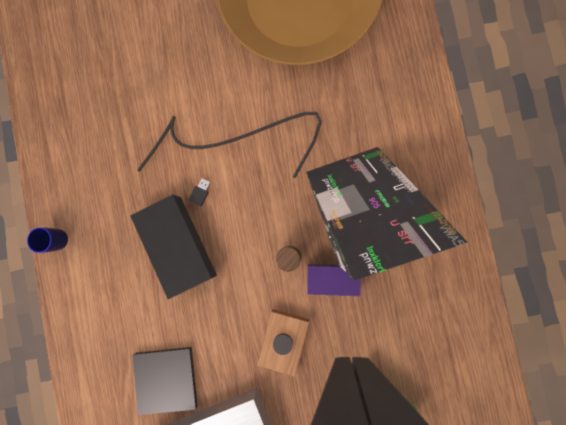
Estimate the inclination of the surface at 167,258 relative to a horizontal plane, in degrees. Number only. 0
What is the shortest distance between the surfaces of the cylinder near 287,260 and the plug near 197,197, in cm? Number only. 11.4
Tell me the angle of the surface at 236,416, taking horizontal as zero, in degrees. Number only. 0
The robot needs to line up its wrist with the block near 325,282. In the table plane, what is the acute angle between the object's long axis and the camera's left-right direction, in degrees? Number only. 1
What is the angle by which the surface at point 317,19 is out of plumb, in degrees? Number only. 90
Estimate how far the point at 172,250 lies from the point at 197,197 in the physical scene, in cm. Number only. 7.3
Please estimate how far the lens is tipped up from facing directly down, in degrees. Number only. 5
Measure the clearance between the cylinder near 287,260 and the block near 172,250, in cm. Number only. 8.0
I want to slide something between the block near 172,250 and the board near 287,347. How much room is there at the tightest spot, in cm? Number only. 8.0
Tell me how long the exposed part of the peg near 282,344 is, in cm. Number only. 0.6
